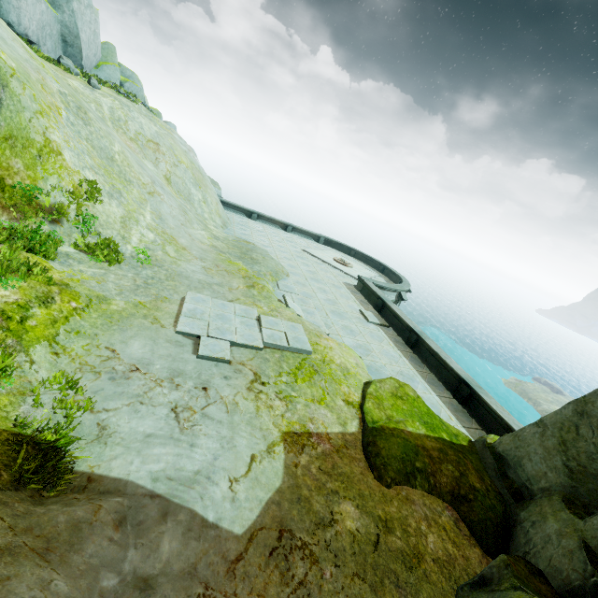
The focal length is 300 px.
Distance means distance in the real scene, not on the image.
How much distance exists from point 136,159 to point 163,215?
3.49m

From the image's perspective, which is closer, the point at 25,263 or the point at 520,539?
the point at 520,539

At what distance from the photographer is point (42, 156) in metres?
9.28

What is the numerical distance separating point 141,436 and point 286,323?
5844 mm

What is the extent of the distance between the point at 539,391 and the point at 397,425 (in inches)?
2048

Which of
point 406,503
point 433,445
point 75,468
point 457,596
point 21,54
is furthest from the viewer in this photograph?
point 21,54

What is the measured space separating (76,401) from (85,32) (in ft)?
85.9

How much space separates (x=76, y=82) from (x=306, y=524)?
2228 cm

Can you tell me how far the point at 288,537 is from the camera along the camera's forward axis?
4461 millimetres

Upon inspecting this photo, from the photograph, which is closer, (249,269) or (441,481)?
(441,481)

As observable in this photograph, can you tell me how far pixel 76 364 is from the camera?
5879mm

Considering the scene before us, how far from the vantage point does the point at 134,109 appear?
1866cm

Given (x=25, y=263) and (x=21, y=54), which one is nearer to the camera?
(x=25, y=263)

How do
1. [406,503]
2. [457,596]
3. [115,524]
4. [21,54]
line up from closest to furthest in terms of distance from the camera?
[115,524] < [457,596] < [406,503] < [21,54]

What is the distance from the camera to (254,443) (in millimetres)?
5719

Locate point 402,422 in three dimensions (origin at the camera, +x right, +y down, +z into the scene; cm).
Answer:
(259, 310, 749)

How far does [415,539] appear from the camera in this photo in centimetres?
520

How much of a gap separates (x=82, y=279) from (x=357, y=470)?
817 centimetres

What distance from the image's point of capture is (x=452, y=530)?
18.7 ft

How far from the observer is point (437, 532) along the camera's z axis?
18.1ft

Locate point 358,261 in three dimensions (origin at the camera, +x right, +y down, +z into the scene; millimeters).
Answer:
(6192, -3949, 31203)

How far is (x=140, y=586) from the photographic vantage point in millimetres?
3195

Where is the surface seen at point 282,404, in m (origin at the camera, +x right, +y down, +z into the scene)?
(-0.38, 2.45, 6.97)
